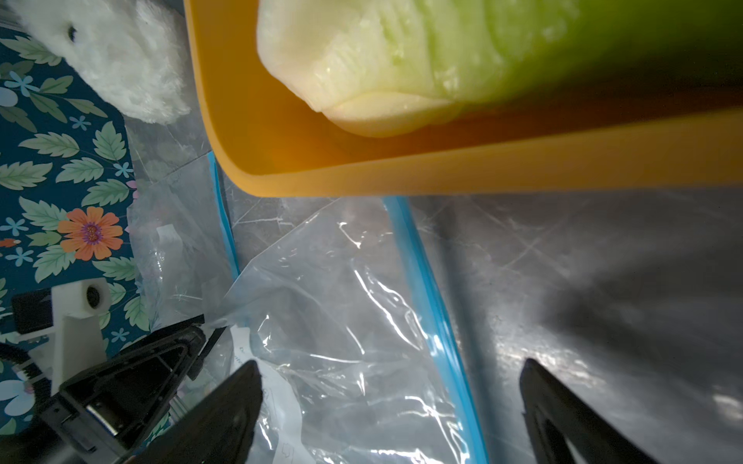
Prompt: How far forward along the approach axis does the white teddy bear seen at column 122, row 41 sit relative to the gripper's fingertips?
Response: Roughly 18 cm.

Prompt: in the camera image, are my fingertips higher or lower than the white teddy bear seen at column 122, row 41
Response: Lower.

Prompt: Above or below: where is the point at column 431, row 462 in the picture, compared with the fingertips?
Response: Below.

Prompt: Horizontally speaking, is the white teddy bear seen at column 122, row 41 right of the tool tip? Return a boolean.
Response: false

